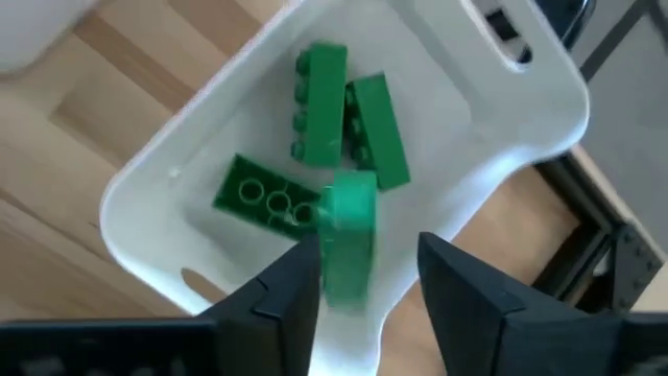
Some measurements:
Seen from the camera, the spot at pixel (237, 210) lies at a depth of 19.3 cm.
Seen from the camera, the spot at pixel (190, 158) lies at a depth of 19.8 cm.
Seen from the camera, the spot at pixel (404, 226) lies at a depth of 23.5 cm.
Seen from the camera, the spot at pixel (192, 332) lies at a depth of 3.5 cm.
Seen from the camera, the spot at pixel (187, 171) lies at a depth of 20.1 cm.
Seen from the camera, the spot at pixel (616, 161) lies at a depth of 27.8 cm.
